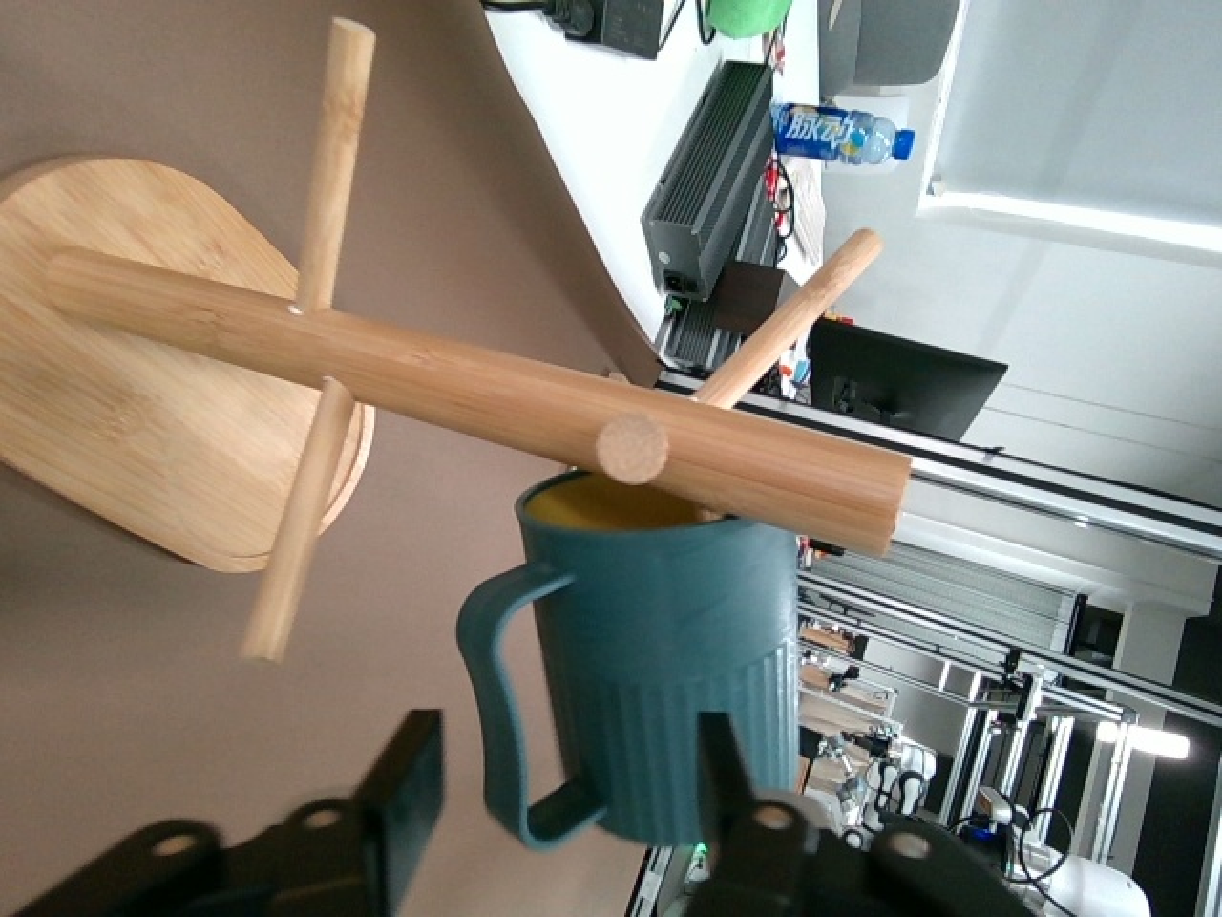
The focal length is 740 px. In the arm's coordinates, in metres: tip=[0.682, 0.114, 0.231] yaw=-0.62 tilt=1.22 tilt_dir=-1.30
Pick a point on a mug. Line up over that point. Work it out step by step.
Mug: pixel (663, 610)
Going straight down, the gripper lands at: (487, 710)
Offset right in the picture ≈ 0.037 m
Offset up in the picture ≈ 0.009 m
Picture right, in the arm's axes = (cos(yaw), sin(yaw)) = (cos(-0.62), sin(-0.62)) = (0.814, -0.581)
Picture up, in the arm's axes = (-sin(yaw), cos(yaw)) = (0.581, 0.814)
Move = offset right * picture right + offset up * picture up = 0.037 * (0.814, -0.581) + 0.009 * (0.581, 0.814) = (0.035, -0.014) m
New position = tip + move = (0.682, 0.114) + (0.035, -0.014) = (0.717, 0.100) m
Distance to move = sqrt(0.035^2 + (-0.014)^2) = 0.038 m
Lined up before moving (within 0.02 m)? 0.038 >= 0.02, so no
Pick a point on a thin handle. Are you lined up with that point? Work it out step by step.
Thin handle: pixel (281, 583)
Going straight down, the gripper lands at: (487, 710)
Offset right in the picture ≈ 0.002 m
Offset up in the picture ≈ 0.015 m
Picture right, in the arm's axes = (cos(yaw), sin(yaw)) = (cos(-0.62), sin(-0.62)) = (0.814, -0.581)
Picture up, in the arm's axes = (-sin(yaw), cos(yaw)) = (0.581, 0.814)
Move = offset right * picture right + offset up * picture up = 0.002 * (0.814, -0.581) + 0.015 * (0.581, 0.814) = (0.010, 0.011) m
New position = tip + move = (0.682, 0.114) + (0.010, 0.011) = (0.692, 0.125) m
Distance to move = sqrt(0.010^2 + 0.011^2) = 0.015 m
Lined up (within 0.02 m)? 0.015 < 0.02, so yes
